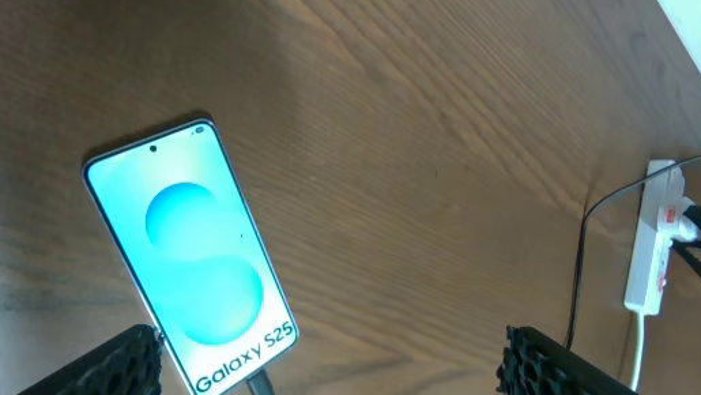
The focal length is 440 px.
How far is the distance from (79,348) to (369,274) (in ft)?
0.603

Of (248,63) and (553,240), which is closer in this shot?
(248,63)

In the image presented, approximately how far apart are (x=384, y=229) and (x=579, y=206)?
0.295 m

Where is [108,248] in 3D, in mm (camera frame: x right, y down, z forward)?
(-120, 25, 213)

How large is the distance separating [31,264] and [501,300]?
1.221 ft

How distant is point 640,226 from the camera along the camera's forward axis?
1.976 feet

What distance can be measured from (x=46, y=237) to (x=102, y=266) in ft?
0.092

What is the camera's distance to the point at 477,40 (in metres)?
0.384

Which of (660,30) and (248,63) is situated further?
(660,30)

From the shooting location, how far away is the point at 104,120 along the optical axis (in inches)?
8.24

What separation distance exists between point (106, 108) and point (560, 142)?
0.433 metres

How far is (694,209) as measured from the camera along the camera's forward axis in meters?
0.522

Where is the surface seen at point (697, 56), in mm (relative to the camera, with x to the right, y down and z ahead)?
(551, -224, 722)

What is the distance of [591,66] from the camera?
51.4 cm

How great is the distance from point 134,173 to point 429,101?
0.226m

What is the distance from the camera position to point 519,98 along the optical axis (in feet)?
1.402

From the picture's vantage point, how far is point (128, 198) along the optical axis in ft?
0.692

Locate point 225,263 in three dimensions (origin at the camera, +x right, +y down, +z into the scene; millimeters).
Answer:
(-70, 37, 243)

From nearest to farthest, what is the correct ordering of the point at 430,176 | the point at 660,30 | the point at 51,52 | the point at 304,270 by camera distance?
the point at 51,52, the point at 304,270, the point at 430,176, the point at 660,30

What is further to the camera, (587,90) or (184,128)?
(587,90)

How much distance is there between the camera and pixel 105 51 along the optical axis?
0.208 m

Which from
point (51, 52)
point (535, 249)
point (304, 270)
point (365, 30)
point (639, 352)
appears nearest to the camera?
point (51, 52)

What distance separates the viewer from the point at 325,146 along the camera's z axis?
0.957 ft
